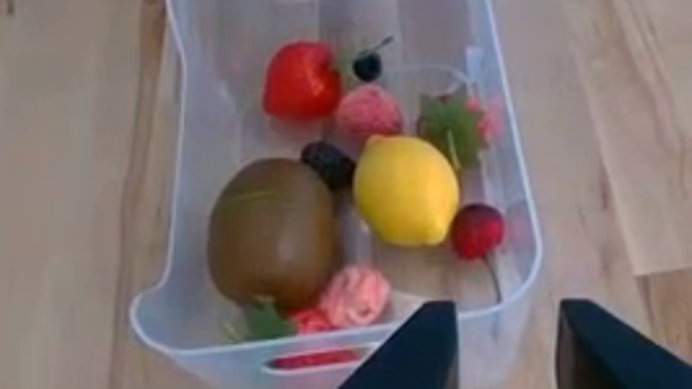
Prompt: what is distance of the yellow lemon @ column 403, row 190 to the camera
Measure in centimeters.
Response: The distance from the camera to the yellow lemon @ column 403, row 190 is 34.3 centimeters.

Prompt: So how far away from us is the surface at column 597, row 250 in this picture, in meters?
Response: The surface at column 597, row 250 appears at a camera distance of 0.362 meters.

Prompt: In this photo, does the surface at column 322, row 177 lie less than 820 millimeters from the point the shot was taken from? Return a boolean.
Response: true

